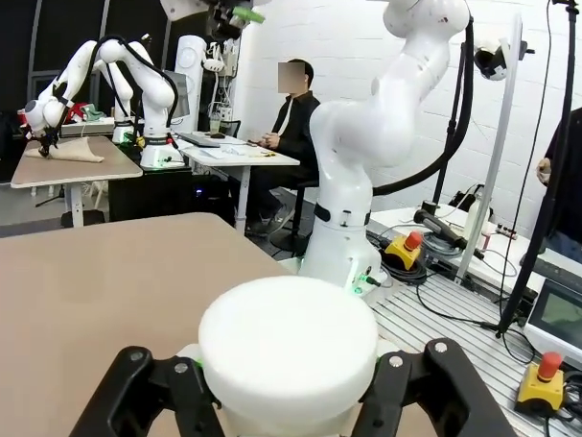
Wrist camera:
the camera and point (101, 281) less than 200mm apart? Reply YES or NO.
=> NO.
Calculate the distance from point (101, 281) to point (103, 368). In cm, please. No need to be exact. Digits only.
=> 17
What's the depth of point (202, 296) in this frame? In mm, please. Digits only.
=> 439
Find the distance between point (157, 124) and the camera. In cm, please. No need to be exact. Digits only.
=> 151
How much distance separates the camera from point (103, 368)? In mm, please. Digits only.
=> 288
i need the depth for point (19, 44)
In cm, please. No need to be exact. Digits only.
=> 273
